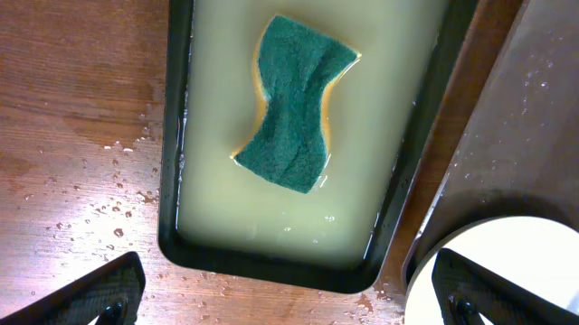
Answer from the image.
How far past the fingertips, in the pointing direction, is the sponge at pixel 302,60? about 6.2 inches
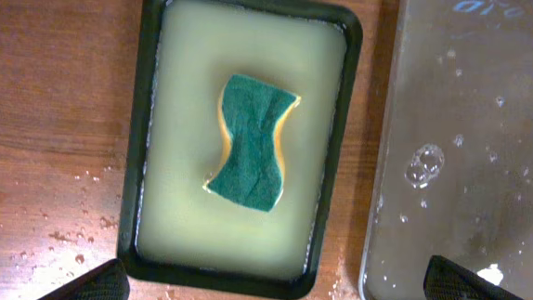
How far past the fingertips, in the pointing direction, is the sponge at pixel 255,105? about 8.0 inches
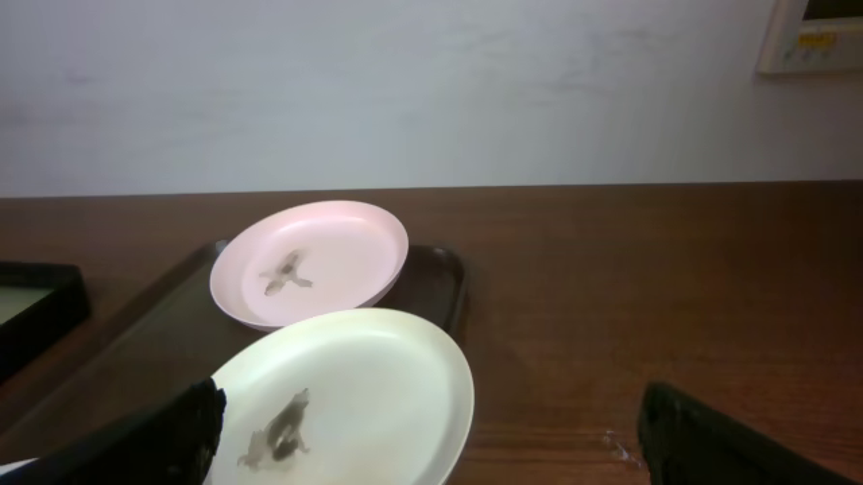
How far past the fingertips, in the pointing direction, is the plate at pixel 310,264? about 12.7 inches
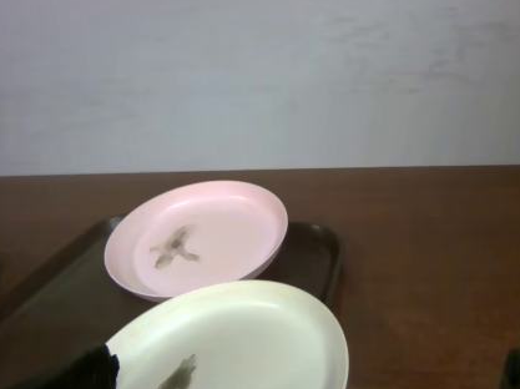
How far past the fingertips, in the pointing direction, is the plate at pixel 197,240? about 12.7 inches
